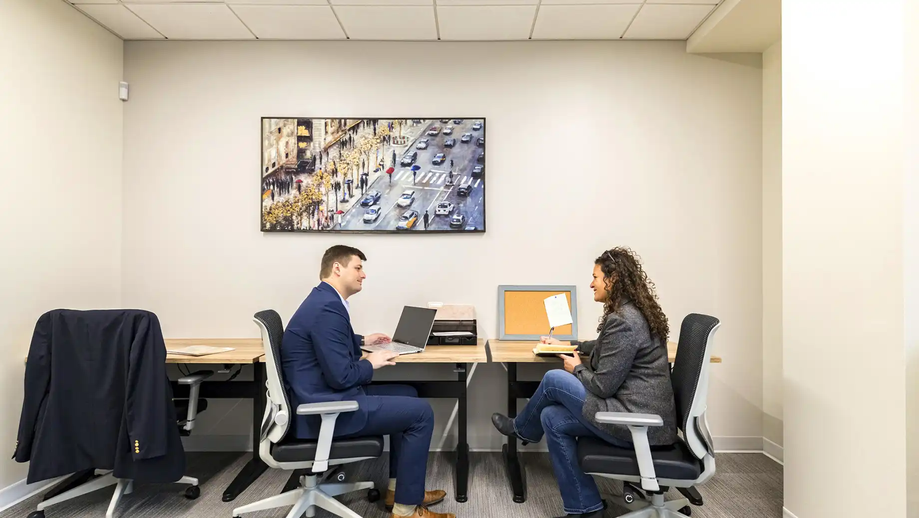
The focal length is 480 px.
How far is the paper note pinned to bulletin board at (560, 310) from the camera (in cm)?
299.0
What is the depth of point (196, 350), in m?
2.625
